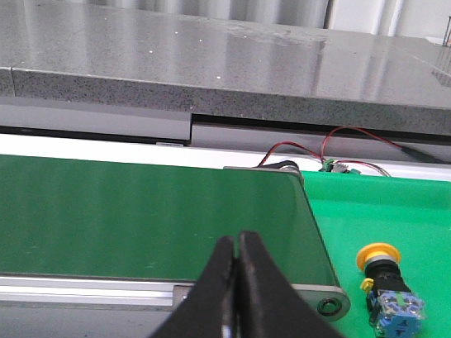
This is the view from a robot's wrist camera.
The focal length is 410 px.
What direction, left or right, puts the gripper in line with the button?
right
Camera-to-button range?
12.8 inches
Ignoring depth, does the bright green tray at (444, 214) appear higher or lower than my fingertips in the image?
higher
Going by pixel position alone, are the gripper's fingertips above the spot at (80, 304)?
yes
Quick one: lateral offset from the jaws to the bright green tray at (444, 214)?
right 9.6 inches
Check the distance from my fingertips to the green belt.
8.5 inches
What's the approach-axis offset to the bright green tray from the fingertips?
13.1 inches
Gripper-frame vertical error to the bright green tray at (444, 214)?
down 6.5 inches
